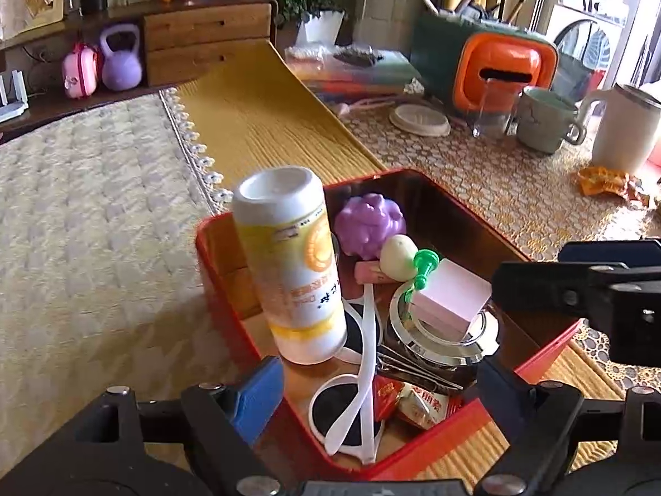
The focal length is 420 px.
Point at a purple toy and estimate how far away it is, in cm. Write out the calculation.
Pixel: (368, 220)
Edges: (342, 248), (393, 201)
Size in the image = sqrt((393 - 342)**2 + (248 - 201)**2) = 69 px
Actual size ~ 5.0 cm
Distance = focal length * actual size / size in the image = 420 * 5.0 / 69 = 30.4 cm
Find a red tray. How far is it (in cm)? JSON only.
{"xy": [442, 225], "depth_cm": 32.7}
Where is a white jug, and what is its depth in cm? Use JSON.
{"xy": [629, 127], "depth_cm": 48.2}
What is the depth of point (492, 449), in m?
0.23
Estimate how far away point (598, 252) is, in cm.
16.2
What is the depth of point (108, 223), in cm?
32.2
